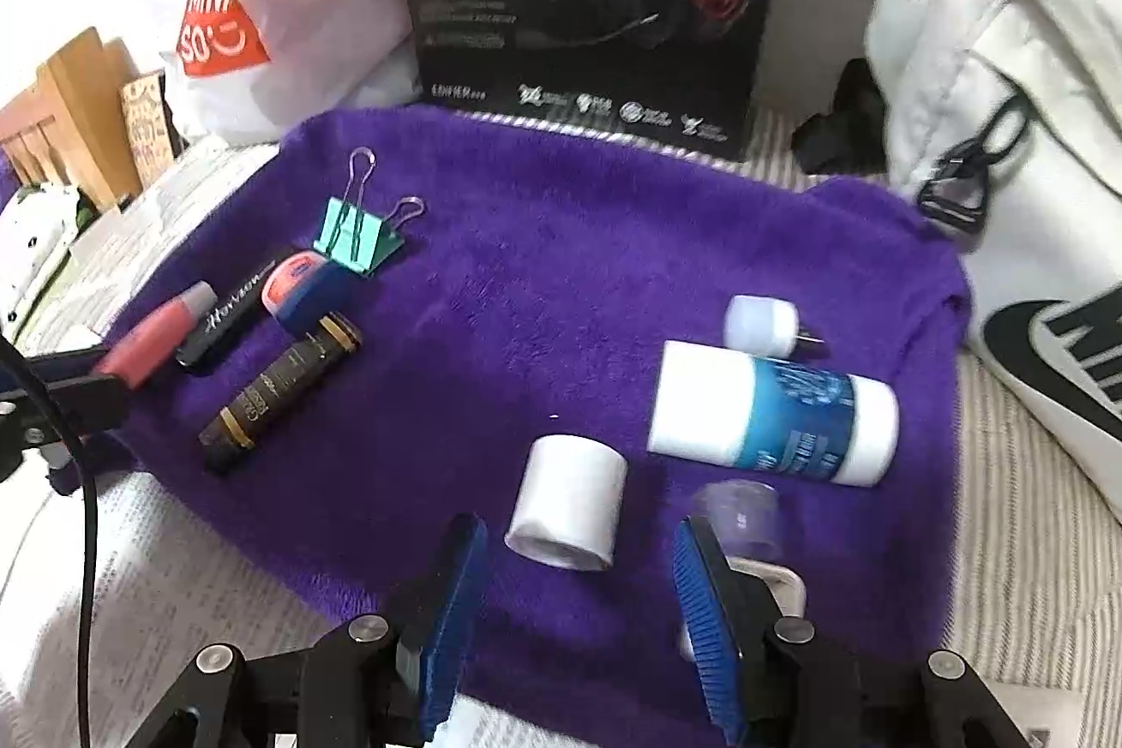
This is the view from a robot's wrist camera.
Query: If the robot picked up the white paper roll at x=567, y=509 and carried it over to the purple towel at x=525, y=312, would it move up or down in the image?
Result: up
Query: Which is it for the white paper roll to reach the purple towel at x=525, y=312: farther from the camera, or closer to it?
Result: farther
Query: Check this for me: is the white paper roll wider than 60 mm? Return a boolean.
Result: false
